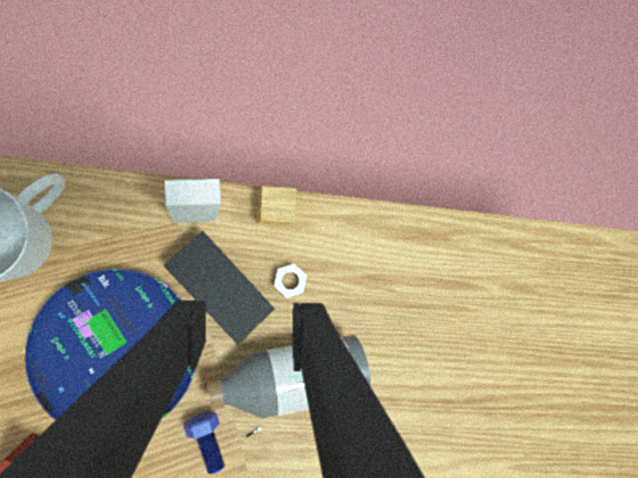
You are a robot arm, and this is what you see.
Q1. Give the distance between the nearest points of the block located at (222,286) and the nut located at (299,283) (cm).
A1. 1.8 cm.

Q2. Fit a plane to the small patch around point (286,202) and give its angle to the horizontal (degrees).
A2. 0°.

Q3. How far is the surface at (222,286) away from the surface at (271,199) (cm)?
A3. 10.4 cm.

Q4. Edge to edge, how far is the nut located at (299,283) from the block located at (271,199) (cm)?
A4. 4.4 cm.

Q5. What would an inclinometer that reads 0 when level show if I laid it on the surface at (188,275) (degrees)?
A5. 0°.

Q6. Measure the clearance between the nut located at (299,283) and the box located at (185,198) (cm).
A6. 8.6 cm.

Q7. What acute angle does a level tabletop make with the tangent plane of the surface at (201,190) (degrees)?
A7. 0°.

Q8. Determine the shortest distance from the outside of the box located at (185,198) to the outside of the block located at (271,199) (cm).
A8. 4.6 cm.

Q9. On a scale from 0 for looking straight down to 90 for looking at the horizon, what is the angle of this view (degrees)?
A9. 15°.

